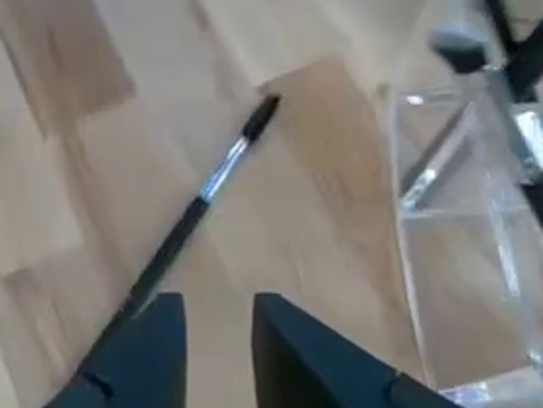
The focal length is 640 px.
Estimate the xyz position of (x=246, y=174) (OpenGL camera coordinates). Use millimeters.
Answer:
(-10, 11, -250)

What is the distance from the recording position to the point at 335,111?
10.38 inches

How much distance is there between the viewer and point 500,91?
164 mm

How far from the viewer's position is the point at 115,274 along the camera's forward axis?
9.04 inches

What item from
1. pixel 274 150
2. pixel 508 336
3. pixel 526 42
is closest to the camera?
pixel 526 42

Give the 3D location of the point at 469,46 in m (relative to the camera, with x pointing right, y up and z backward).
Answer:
(0.045, 0.037, -0.158)

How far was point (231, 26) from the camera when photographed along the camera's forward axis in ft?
0.901

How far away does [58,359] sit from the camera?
8.52 inches

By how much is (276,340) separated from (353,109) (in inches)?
7.31

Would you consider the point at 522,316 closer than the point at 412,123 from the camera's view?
Yes

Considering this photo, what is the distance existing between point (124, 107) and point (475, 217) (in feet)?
0.463

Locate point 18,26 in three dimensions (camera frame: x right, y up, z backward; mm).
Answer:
(-111, 78, -266)

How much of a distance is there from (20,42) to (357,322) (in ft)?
0.591

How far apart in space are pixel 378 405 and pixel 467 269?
182mm

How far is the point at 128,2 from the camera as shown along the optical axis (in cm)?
27.5

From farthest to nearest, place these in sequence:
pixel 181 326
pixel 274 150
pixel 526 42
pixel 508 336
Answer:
pixel 274 150 → pixel 508 336 → pixel 526 42 → pixel 181 326

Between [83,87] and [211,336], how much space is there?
0.378ft

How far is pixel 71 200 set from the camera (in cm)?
23.9

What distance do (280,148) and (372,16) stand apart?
7.5 centimetres

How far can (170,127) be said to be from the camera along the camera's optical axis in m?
0.254

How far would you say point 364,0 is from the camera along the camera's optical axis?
0.285 metres

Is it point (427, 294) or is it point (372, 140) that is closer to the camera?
point (427, 294)

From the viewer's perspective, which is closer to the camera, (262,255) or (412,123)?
(262,255)
